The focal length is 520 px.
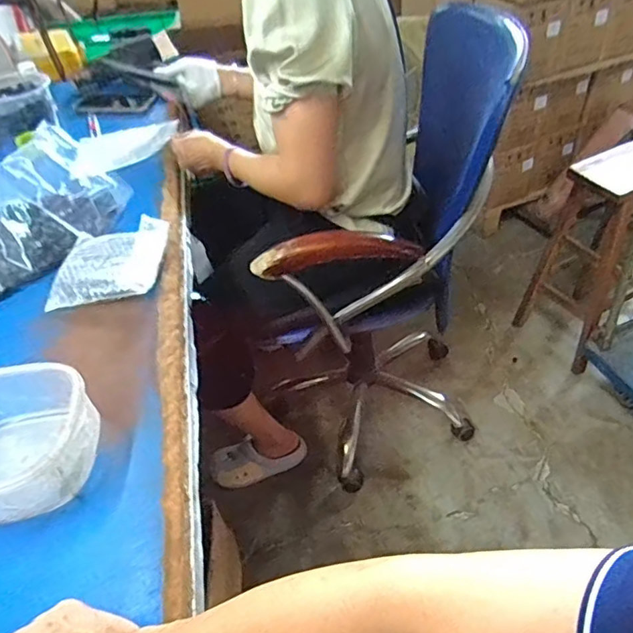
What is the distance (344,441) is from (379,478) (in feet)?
0.456

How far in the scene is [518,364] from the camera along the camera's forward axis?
152.8 cm

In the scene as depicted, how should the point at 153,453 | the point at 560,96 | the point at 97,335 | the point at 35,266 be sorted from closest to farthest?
the point at 153,453
the point at 97,335
the point at 35,266
the point at 560,96

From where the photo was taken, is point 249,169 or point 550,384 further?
point 550,384

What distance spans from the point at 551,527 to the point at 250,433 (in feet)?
2.586

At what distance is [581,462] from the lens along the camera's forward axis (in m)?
1.229

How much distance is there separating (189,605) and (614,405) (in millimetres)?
1304

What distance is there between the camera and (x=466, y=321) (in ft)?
5.652

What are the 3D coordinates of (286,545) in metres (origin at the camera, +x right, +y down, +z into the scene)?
(-0.074, 0.563, 1.209)

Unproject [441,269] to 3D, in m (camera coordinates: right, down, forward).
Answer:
(0.254, -0.088, 1.045)

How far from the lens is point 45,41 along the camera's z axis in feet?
5.215

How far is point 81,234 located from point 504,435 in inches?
42.27

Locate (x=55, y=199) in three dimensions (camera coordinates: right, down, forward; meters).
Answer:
(-0.388, -0.163, 0.903)

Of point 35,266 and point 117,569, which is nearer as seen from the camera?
point 117,569

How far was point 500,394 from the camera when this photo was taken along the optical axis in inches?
57.73

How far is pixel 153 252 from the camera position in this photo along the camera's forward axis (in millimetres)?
853

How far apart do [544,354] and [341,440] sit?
0.709 meters

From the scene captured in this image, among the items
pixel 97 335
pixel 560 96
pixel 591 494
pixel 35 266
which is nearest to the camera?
pixel 97 335

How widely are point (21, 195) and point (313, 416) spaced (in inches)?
35.37

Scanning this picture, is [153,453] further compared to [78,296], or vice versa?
[78,296]

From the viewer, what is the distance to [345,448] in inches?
50.73

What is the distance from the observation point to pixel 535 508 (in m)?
1.161

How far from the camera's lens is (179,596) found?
46.1cm
